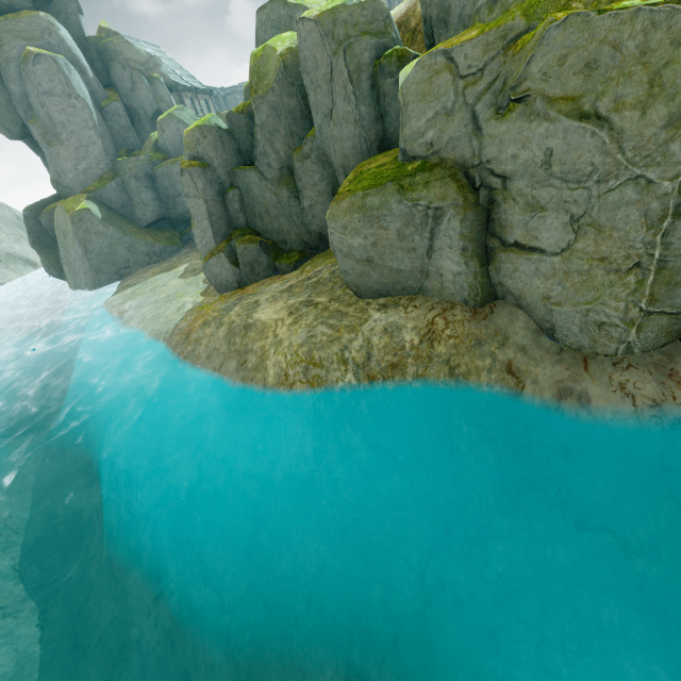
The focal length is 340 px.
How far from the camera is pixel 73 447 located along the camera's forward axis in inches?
643

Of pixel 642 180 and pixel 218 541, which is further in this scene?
pixel 218 541

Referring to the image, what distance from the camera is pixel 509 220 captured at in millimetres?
6262

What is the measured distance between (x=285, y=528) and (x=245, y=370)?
389 cm

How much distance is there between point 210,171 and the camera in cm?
1249

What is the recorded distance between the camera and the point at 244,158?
13000mm

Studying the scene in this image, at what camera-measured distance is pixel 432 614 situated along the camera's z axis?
6359 mm

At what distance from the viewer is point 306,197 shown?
36.9 ft

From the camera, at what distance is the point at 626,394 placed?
214 inches

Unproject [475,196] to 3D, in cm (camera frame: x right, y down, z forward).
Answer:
(261, -280, 661)

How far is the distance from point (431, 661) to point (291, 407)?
5441 millimetres

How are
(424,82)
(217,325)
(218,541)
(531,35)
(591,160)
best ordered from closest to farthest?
(591,160)
(531,35)
(424,82)
(218,541)
(217,325)

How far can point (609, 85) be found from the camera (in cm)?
431

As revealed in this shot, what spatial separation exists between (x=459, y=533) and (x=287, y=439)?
13.3 feet

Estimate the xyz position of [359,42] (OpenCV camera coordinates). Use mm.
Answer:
(441, -7067, 8062)

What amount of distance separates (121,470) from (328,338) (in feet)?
26.1

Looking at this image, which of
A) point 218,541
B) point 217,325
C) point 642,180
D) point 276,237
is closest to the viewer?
point 642,180

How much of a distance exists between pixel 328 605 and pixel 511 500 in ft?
14.3

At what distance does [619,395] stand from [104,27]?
41.5 meters

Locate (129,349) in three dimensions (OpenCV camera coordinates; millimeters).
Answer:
(-8612, 369, 13883)

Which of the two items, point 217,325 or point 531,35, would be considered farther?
point 217,325

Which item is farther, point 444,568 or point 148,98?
point 148,98

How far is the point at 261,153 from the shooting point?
457 inches
